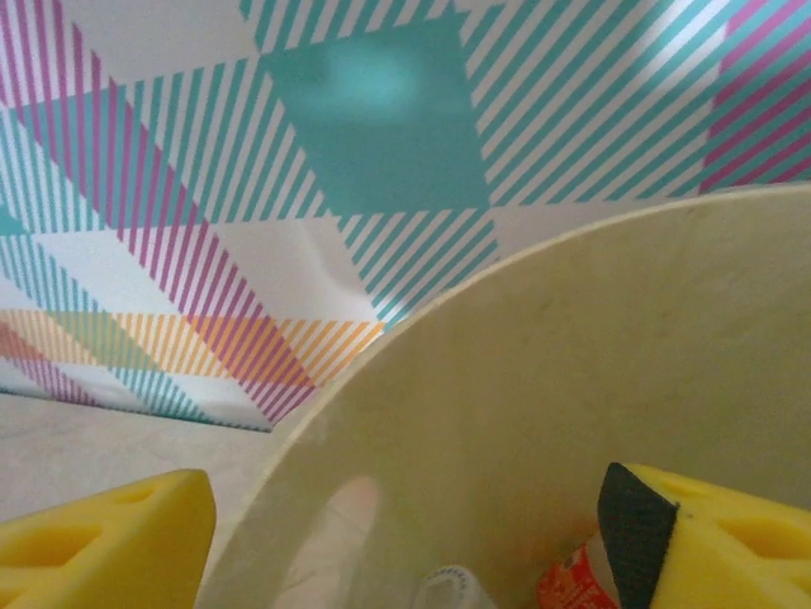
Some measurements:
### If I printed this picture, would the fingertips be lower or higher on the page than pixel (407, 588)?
higher

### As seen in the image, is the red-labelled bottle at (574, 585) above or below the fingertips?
below

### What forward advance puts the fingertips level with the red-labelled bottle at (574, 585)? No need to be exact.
approximately 81 mm

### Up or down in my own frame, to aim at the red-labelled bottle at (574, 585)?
down

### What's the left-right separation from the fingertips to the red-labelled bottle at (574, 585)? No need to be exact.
right by 79 mm

